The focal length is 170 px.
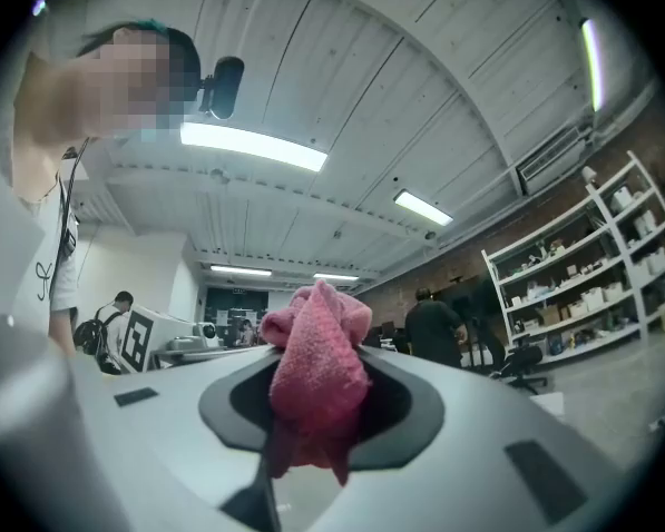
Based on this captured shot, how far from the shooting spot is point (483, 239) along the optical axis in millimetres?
2830

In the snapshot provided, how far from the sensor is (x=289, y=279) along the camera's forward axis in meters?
4.760

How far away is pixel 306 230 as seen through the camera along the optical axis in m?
3.056

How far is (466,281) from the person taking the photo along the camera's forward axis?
108.06 inches

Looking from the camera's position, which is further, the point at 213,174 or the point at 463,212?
the point at 463,212

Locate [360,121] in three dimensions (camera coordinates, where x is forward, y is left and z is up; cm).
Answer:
(138.5, -28.1, 145.3)

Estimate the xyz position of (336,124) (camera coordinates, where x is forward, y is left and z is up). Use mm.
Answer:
(1395, -46, 1420)

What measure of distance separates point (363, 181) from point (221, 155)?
178.9 cm

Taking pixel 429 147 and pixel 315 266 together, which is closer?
pixel 429 147

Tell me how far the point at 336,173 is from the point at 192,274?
11.748 feet

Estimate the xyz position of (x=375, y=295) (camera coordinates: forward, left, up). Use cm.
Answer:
(549.1, -144.9, -98.7)

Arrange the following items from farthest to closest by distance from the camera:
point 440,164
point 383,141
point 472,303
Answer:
point 472,303 > point 440,164 > point 383,141

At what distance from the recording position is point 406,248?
399.5 cm

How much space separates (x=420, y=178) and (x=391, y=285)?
3457 mm

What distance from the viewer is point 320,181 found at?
6.796ft

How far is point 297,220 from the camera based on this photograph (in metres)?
2.763

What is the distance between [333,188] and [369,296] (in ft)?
14.157

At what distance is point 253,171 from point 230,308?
421.3 centimetres

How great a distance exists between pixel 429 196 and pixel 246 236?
10.872ft

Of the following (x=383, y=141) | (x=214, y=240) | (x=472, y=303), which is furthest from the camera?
(x=214, y=240)

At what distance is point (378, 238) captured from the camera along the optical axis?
11.669 ft

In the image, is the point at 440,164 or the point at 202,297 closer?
the point at 440,164

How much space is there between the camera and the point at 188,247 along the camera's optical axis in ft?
8.829
